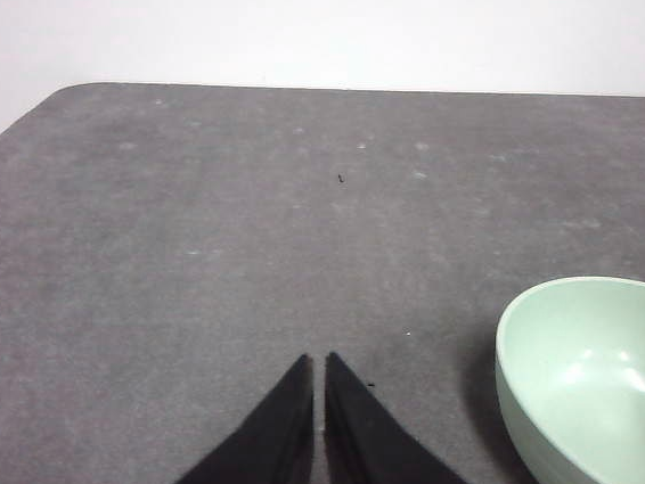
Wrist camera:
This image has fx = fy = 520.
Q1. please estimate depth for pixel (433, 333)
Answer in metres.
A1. 0.309

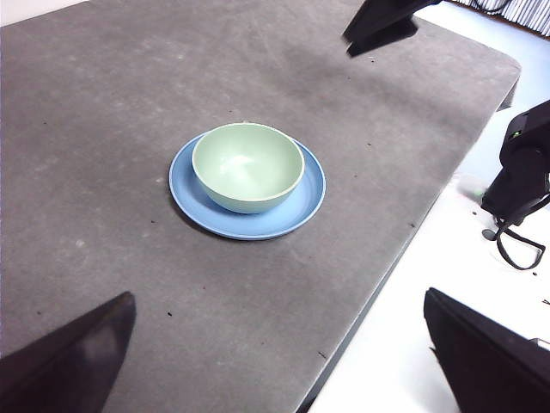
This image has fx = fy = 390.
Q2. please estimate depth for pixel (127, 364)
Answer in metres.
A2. 0.364

